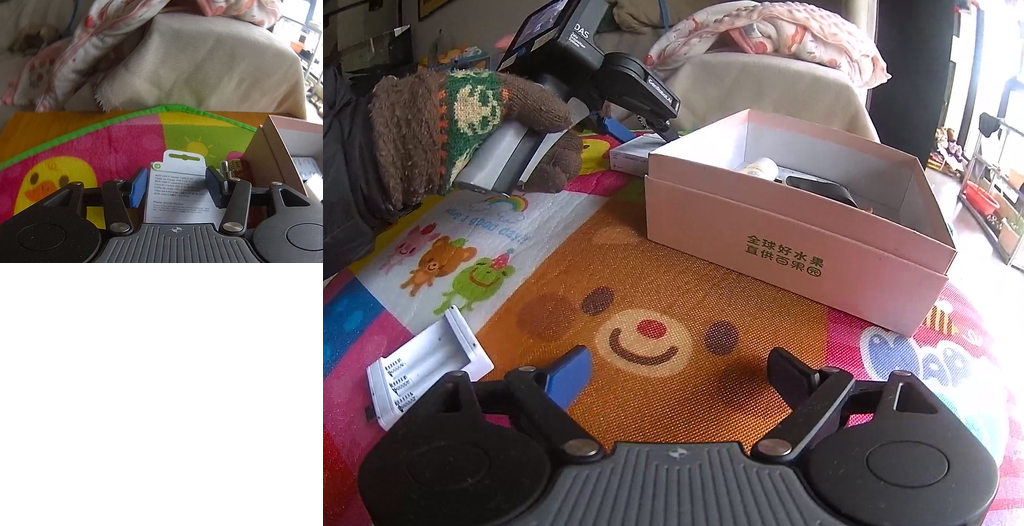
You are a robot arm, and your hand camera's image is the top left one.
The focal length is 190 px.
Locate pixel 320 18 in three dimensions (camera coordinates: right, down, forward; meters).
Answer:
(1.865, -1.342, 1.371)

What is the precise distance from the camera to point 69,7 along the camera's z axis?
23.80 inches

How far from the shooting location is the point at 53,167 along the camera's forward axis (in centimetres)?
17.5

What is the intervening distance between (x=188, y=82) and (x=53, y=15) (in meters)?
0.741

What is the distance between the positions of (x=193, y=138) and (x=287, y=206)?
6.40 inches

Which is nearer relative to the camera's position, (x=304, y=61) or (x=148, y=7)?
(x=148, y=7)

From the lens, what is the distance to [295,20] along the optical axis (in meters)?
1.496

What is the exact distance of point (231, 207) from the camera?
73mm

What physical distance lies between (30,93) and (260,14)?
1.689 ft

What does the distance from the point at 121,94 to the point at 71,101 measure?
0.099 metres

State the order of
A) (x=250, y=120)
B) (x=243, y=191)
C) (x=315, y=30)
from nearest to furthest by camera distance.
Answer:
(x=243, y=191), (x=250, y=120), (x=315, y=30)

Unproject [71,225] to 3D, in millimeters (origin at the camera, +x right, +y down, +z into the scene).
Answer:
(-34, 35, 60)

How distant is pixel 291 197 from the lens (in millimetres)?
72

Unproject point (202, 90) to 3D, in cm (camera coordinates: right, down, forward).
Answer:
(5.9, -5.9, 26.5)

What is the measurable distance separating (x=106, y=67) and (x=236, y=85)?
0.659 ft

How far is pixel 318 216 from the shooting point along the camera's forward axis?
0.052 m

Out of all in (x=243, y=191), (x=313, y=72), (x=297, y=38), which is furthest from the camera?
(x=297, y=38)

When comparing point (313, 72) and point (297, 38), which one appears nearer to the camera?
point (313, 72)

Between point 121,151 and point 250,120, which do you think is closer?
point 121,151

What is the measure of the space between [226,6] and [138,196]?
0.281 meters

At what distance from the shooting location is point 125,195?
0.095m

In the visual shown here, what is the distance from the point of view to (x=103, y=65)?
0.275 meters

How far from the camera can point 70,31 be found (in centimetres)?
66.1
